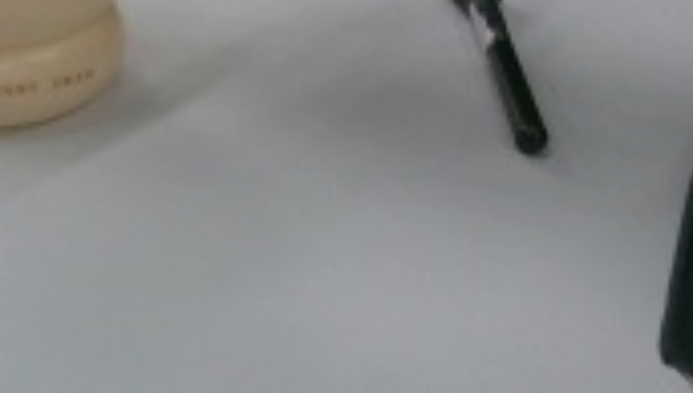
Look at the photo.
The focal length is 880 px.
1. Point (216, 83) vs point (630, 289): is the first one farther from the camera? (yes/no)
Yes.
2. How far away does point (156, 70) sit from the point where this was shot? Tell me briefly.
The range from the camera to point (156, 70) is 35.1 cm.
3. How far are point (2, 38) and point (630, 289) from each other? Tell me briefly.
Between point (2, 38) and point (630, 289), the distance is 21.0 cm.
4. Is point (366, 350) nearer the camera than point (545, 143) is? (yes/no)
Yes.
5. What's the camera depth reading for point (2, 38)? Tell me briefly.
The camera is separated from point (2, 38) by 27.2 cm.
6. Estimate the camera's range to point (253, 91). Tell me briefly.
The image puts point (253, 91) at a depth of 34.8 cm.
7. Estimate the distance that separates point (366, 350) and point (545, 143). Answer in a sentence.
Measured in 3D, the distance from point (366, 350) to point (545, 143) is 13.3 cm.
